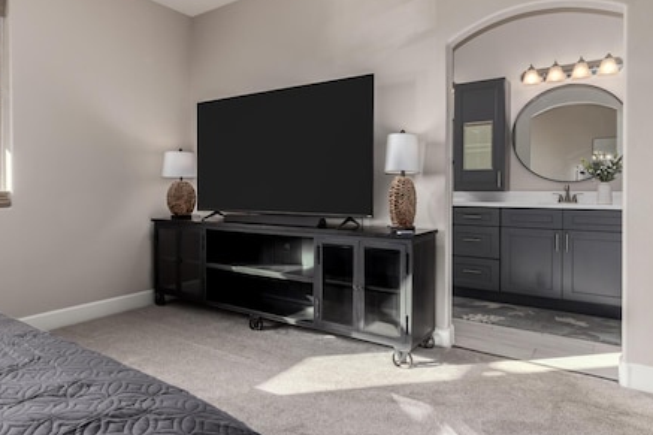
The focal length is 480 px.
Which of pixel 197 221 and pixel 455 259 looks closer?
pixel 197 221

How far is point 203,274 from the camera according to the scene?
3.73 meters

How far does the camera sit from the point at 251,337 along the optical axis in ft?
10.9

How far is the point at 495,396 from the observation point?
253cm

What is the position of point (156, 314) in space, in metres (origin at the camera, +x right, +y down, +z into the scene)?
(-1.38, 0.78, 3.77)

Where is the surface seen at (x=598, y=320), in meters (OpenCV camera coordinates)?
(2.08, 0.79, 4.07)

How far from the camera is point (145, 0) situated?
3.88 m

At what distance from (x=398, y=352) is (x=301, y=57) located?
2299mm

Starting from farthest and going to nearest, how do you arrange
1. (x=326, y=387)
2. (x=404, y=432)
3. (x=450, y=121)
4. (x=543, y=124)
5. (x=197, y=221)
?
(x=543, y=124)
(x=197, y=221)
(x=450, y=121)
(x=326, y=387)
(x=404, y=432)

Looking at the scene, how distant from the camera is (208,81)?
426cm

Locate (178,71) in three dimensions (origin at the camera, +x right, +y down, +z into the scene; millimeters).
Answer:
(-1385, -1372, 4255)

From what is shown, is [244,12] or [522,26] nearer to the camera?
[244,12]

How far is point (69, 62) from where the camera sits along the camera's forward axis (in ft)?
10.8

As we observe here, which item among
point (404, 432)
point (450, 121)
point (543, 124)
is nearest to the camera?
point (404, 432)

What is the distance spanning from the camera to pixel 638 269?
8.87 ft

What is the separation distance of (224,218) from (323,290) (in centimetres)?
111

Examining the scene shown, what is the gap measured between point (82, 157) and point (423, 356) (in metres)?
2.80

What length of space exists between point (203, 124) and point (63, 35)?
127 cm

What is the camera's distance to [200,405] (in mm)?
1057

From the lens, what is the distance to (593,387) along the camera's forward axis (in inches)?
107

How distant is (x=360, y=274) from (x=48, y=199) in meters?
2.28

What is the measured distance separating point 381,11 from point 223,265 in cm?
221
